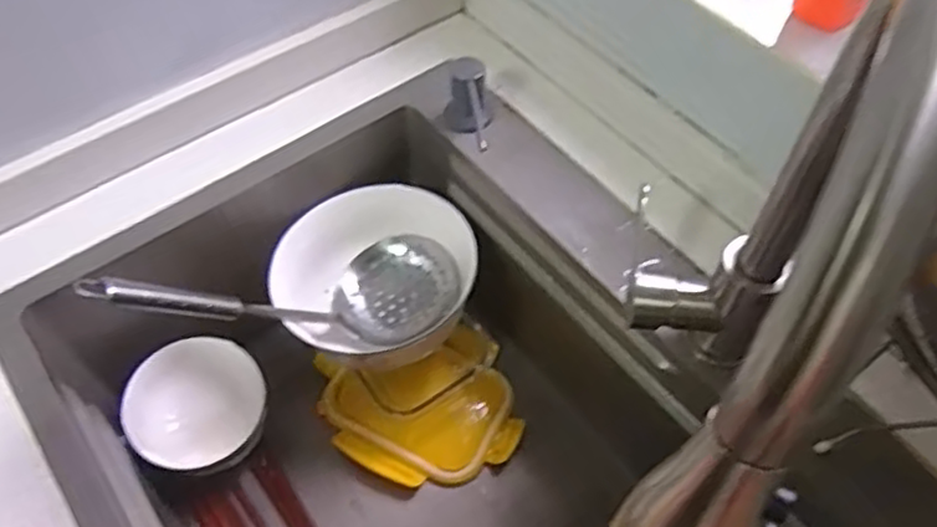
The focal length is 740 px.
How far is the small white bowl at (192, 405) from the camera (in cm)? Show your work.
Opposite edges: (120, 405), (266, 405)
Physical size: about 12.6 cm
Size in pixels = 266 - 120 = 146 px
Distance from the camera = focal length * physical size / size in pixels = 740 * 12.6 / 146 = 63.9 cm
